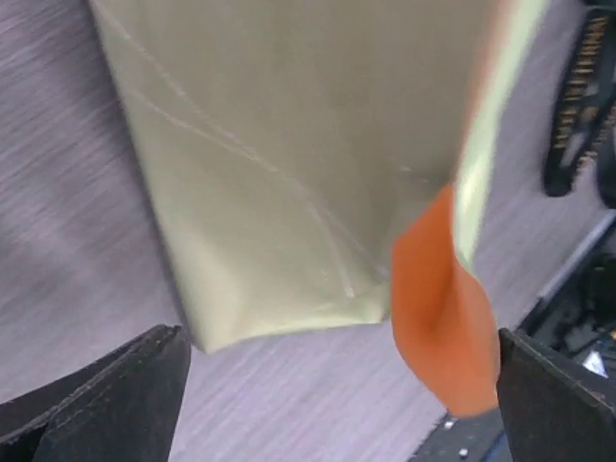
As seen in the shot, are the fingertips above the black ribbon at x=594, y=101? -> no
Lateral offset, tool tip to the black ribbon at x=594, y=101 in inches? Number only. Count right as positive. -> +8.2
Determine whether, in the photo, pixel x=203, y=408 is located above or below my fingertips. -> below
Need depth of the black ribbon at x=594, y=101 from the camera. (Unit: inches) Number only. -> 18.1
